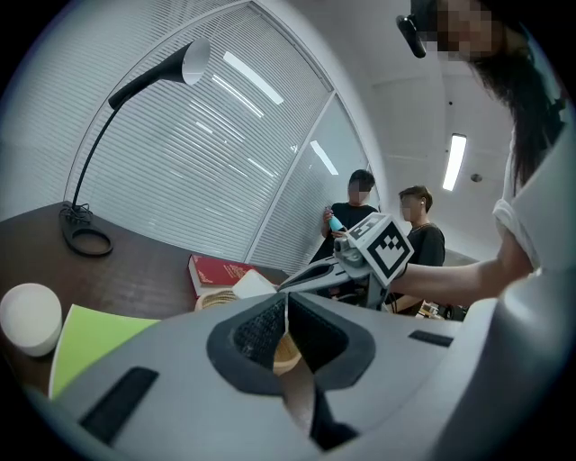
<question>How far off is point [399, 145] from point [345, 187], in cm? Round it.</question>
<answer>210</answer>
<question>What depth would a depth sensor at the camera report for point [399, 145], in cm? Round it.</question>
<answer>201</answer>
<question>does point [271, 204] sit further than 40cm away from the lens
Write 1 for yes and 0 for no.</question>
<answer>1</answer>
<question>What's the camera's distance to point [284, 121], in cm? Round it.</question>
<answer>73</answer>
